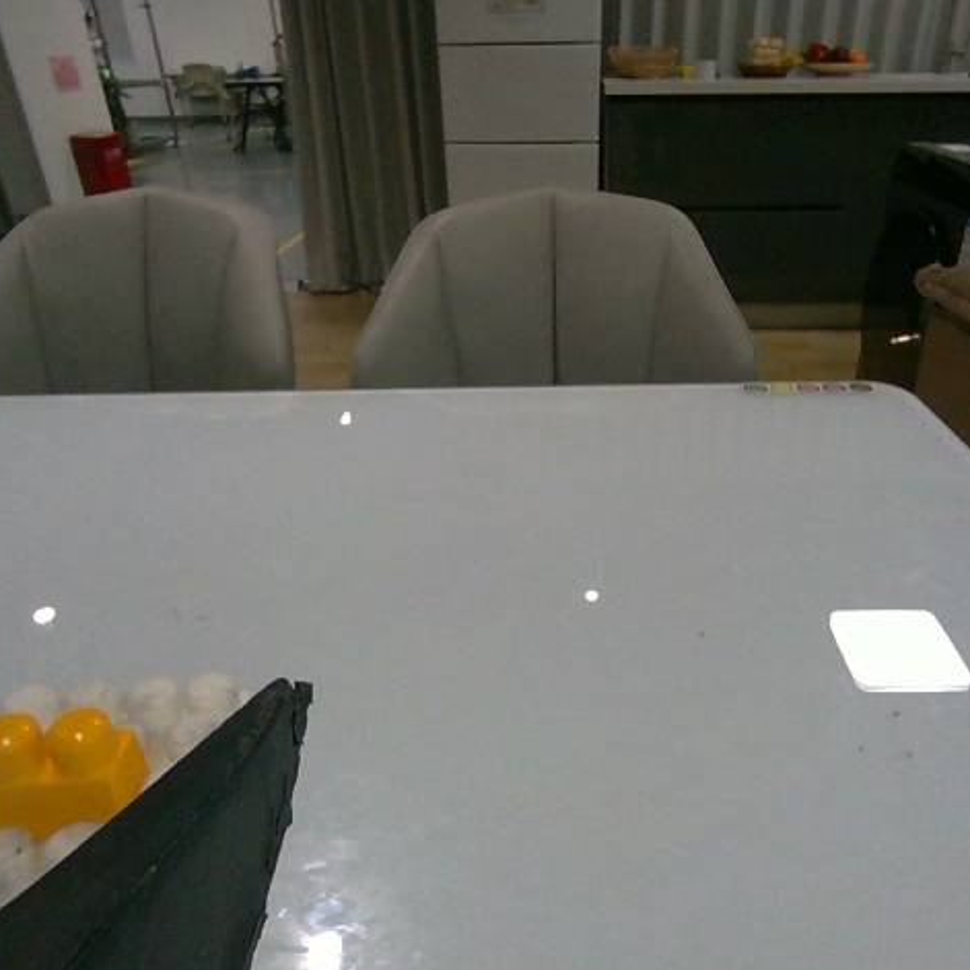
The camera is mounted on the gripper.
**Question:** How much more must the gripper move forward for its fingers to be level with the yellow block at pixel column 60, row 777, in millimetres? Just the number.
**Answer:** 175

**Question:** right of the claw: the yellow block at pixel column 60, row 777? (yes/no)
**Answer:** no

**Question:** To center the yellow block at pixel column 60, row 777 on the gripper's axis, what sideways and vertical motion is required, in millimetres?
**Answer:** left 221, then down 216

